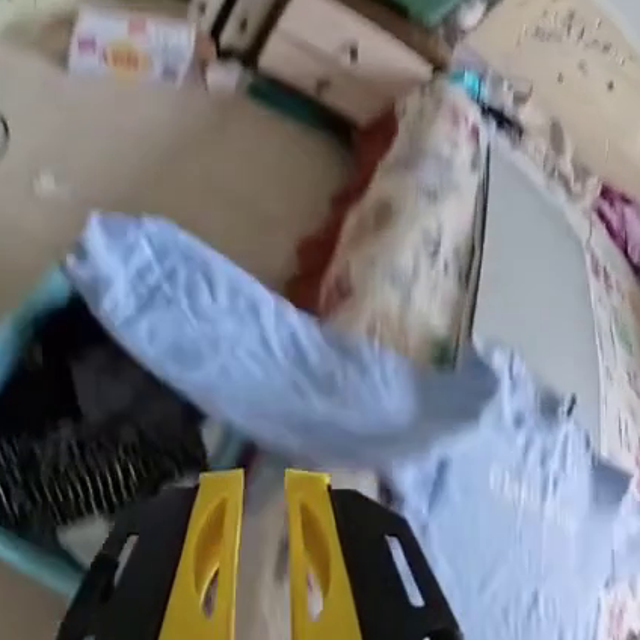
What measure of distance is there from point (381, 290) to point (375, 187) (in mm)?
354

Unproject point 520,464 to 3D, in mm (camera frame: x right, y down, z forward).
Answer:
(297, 189, 559)

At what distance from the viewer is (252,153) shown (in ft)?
4.391

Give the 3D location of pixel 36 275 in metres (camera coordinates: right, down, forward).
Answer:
(-0.602, -0.138, 0.817)

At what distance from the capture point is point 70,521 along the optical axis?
490 mm

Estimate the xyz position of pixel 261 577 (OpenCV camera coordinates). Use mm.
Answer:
(-51, 234, 338)

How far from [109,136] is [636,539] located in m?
1.706

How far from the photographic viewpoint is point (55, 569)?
44.1cm

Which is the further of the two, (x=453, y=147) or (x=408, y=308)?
(x=453, y=147)

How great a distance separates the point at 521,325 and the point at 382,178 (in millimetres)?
402

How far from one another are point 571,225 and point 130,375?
4.334ft

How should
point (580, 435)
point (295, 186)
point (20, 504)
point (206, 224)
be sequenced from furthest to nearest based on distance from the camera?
point (295, 186)
point (206, 224)
point (580, 435)
point (20, 504)

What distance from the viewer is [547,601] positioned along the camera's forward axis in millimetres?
481

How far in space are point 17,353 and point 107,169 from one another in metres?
0.686

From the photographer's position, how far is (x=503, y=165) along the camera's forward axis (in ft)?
3.656

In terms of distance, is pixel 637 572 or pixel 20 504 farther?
pixel 637 572

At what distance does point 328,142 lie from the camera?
1.561m

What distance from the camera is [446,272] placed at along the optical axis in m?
0.711

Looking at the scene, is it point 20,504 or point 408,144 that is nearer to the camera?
point 20,504

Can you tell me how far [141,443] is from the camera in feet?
1.820

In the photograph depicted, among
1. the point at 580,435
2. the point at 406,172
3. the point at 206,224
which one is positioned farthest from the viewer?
the point at 206,224

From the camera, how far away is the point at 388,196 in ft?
2.656

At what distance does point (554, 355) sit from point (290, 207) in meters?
0.831
